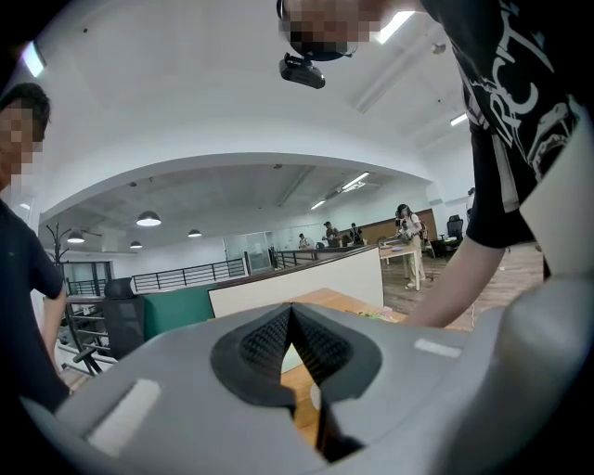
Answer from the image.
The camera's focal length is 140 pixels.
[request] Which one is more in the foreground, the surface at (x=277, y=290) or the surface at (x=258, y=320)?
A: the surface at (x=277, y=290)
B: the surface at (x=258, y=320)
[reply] B
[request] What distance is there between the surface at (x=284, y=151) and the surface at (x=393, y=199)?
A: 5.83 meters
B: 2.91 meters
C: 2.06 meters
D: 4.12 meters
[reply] D
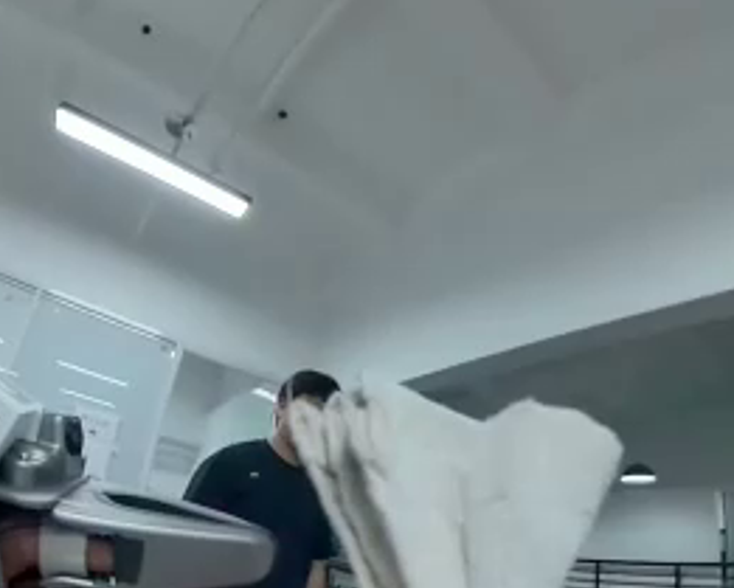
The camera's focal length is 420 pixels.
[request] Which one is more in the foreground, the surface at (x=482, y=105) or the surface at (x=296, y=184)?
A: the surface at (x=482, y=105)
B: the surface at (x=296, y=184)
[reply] A
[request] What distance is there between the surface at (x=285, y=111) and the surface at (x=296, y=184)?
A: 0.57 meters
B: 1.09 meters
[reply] A
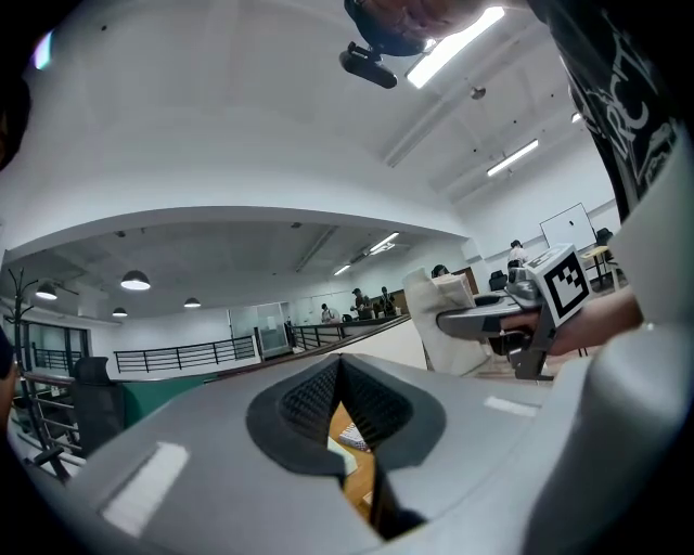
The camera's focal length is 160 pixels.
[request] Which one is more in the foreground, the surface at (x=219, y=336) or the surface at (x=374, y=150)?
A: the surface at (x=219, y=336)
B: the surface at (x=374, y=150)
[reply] B
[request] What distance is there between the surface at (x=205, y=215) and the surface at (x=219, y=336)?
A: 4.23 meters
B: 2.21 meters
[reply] A
